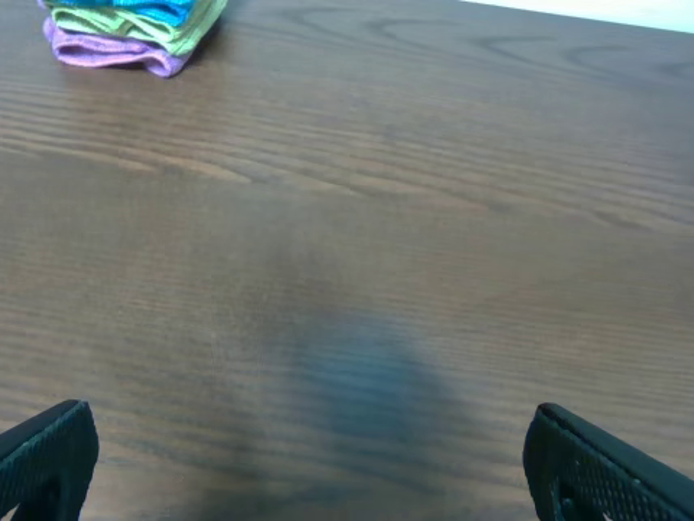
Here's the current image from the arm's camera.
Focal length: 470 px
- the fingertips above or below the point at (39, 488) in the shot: Above
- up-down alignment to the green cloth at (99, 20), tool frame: Up 0.080 meters
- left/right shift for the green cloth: Left 0.153 meters
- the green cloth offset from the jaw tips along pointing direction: 0.312 meters
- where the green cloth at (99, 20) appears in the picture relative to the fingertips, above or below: Above
